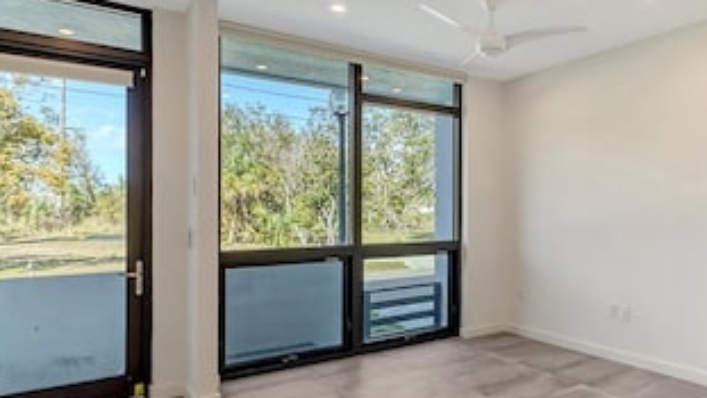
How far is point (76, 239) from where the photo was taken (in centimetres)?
441

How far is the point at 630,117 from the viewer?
174 inches

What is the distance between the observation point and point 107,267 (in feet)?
14.8

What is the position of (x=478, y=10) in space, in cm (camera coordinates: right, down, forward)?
(101, -146, 397)

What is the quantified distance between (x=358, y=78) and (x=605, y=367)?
11.9ft

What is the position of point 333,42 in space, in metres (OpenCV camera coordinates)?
(-0.10, -1.44, 5.05)

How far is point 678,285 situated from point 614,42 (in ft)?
7.46

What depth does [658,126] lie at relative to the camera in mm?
4164

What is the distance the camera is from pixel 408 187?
18.9ft

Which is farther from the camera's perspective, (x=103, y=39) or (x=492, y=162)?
(x=492, y=162)

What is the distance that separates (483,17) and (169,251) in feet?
10.1

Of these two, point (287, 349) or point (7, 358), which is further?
point (287, 349)

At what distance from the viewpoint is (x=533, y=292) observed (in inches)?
222

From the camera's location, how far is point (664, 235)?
410cm

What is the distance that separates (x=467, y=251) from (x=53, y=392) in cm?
373

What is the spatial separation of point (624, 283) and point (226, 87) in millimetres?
3995

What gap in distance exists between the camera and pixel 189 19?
14.9 feet

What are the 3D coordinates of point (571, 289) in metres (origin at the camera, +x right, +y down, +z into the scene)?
(2.30, 0.95, 5.11)

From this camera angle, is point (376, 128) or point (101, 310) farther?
point (376, 128)

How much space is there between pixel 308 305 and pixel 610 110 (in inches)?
136

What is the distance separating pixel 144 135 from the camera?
4589mm
